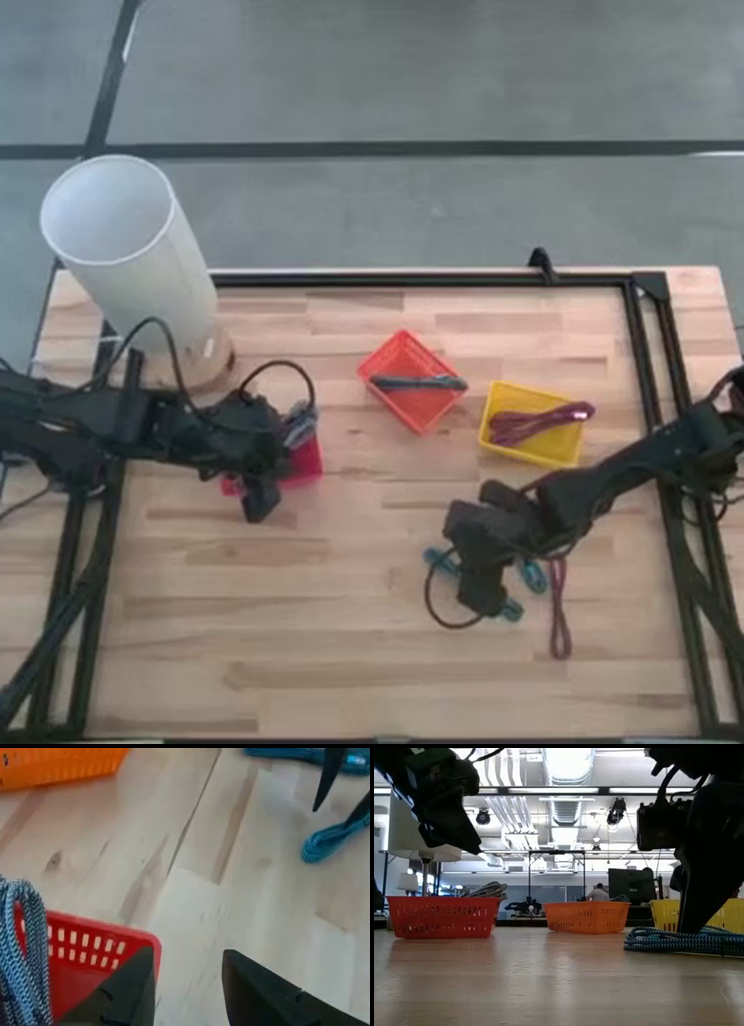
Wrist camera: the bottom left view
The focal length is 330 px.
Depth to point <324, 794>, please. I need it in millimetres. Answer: Close to 331 millimetres.
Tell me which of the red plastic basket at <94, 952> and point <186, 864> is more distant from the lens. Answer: Point <186, 864>, it's more distant.
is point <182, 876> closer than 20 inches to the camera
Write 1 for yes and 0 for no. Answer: 1
